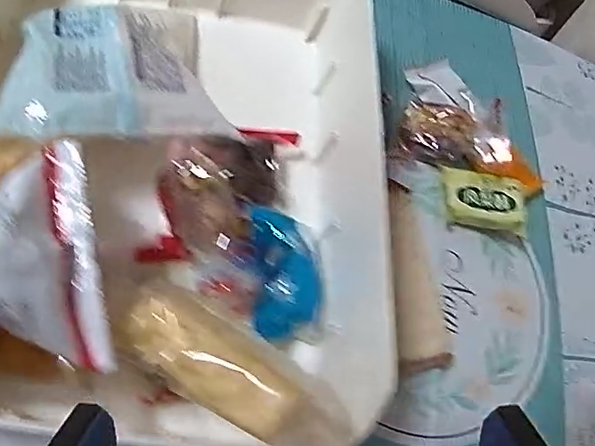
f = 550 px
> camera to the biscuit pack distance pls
0.208 m
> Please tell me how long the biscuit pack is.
0.088 m
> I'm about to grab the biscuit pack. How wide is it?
0.037 m
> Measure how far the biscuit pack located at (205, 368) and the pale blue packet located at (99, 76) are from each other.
0.165 m
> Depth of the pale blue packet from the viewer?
0.264 m
